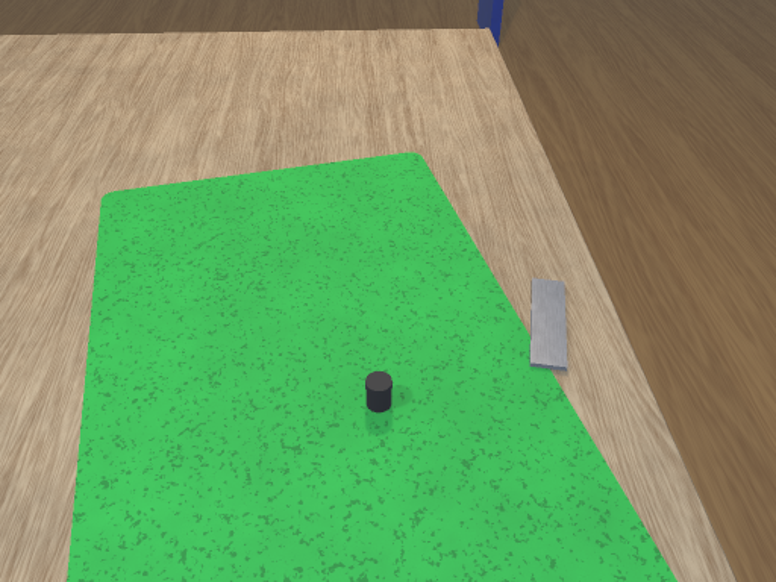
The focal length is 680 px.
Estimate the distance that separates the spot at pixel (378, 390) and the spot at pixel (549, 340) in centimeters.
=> 16.4
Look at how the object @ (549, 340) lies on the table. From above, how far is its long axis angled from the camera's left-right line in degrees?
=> 80
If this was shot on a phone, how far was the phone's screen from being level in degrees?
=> 49
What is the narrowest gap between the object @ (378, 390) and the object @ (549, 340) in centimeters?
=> 12.0
